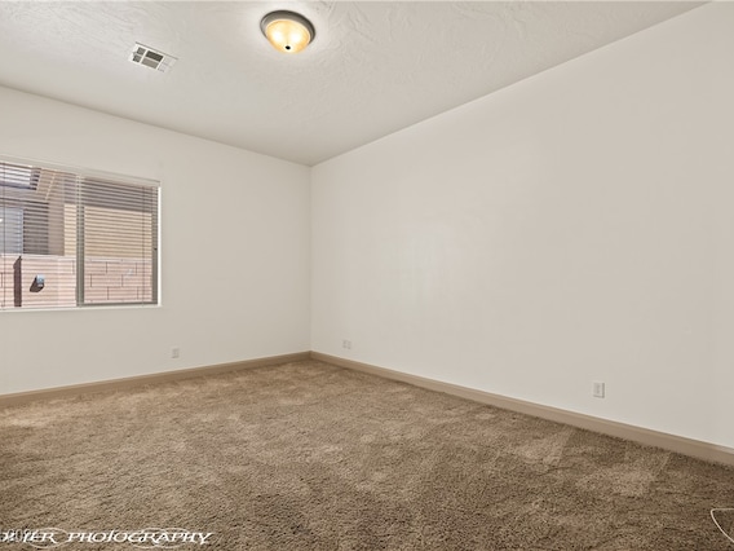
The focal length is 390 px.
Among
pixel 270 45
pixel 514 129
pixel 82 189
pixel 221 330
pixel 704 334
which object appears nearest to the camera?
pixel 704 334

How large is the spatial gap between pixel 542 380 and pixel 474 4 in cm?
274

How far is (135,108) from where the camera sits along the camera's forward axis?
12.8 ft

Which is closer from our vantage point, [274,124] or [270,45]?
[270,45]

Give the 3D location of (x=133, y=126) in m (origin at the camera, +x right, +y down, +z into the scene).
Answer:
(-2.48, -1.59, 4.24)

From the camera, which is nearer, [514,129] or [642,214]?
[642,214]

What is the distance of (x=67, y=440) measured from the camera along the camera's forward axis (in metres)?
2.75

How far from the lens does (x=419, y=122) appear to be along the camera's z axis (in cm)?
417

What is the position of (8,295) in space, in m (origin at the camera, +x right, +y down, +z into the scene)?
(-3.22, 0.18, 3.62)

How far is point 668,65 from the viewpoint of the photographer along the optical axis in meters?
2.48

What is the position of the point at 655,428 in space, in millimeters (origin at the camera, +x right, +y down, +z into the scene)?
(1921, 1018, 2509)

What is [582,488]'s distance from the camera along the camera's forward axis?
201 centimetres

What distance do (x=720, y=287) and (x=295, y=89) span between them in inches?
136

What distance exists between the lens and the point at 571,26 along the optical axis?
8.38 feet

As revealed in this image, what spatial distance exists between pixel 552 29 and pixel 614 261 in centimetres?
166

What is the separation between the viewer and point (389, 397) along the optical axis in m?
3.73

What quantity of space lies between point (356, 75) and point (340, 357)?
3.37 m

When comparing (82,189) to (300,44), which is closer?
(300,44)

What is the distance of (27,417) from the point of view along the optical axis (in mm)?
3228

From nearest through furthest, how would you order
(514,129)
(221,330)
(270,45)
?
(270,45), (514,129), (221,330)

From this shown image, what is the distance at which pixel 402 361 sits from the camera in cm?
433

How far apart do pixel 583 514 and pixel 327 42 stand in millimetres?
3190

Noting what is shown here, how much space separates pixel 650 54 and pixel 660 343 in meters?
1.94
